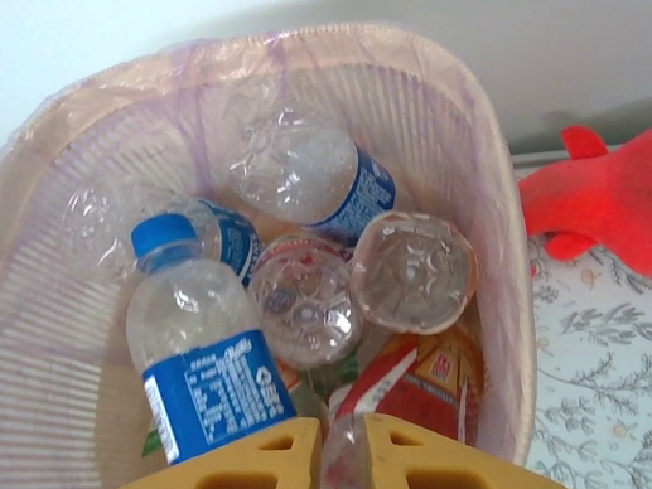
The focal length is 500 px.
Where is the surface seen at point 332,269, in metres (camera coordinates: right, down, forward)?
(0.003, 0.012, 0.250)

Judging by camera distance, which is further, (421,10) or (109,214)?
(421,10)

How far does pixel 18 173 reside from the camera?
26.1 centimetres

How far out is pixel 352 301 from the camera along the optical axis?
8.96 inches

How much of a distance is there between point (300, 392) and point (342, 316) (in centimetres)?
4.2

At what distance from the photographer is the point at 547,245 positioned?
450 millimetres

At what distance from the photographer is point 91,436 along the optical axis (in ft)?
0.93

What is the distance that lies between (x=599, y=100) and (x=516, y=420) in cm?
45.2

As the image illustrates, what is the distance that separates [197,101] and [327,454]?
0.20 metres

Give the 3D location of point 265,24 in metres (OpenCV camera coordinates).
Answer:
(-0.052, -0.191, 0.438)

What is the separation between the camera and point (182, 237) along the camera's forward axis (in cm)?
23.7

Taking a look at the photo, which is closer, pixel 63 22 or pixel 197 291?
pixel 197 291

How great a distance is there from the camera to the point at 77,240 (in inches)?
11.29

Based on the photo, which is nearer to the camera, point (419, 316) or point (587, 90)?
point (419, 316)

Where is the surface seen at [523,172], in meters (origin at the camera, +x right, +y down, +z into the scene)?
(0.207, -0.076, 0.515)

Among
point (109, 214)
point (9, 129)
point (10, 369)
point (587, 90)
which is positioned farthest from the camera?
point (9, 129)

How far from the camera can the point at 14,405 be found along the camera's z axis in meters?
0.24

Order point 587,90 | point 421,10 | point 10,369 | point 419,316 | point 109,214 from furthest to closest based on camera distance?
point 587,90, point 421,10, point 109,214, point 10,369, point 419,316

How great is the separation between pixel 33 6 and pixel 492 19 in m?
0.39

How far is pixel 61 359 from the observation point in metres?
0.28

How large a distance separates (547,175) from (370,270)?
0.29m

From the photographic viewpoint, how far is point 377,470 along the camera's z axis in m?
0.07

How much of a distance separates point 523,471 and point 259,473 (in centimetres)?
3.7
